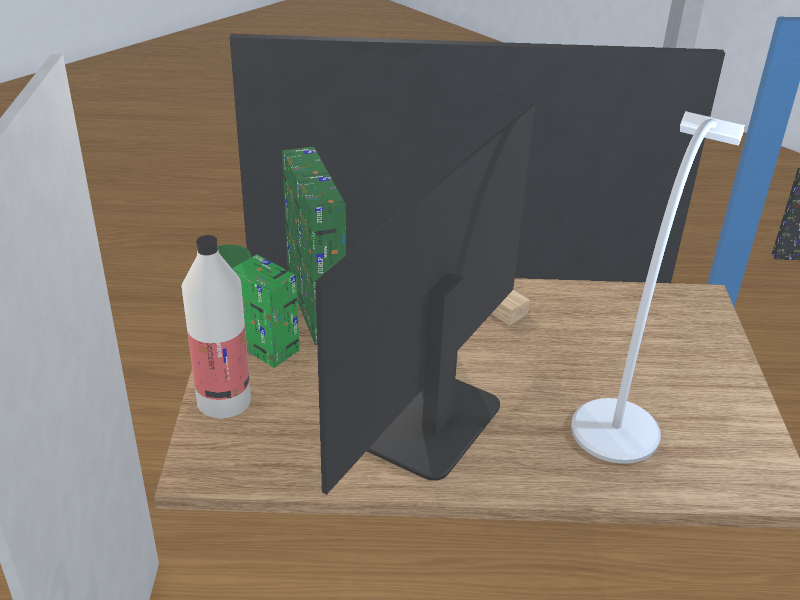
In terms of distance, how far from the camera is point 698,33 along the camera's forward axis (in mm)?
4476

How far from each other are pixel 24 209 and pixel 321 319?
63.8cm

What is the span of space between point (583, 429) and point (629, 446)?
75 millimetres

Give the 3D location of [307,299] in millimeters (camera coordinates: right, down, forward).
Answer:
(-163, -1, 1706)

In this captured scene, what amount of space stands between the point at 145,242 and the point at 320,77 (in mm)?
1818

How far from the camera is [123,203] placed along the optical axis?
3.854 meters

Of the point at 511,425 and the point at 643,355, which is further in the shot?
the point at 643,355

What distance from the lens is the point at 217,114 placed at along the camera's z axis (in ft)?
14.822

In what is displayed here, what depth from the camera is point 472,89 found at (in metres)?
2.023

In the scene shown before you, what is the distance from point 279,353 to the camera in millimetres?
1653

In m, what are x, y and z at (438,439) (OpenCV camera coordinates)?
(0.060, 0.218, 1.516)

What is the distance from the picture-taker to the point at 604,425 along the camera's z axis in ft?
5.051

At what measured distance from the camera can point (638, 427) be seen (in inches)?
60.55

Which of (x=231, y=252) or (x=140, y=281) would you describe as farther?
(x=140, y=281)

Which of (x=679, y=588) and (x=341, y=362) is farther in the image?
(x=679, y=588)

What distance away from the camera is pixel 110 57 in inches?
197.65

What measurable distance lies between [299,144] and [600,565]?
1.310 metres
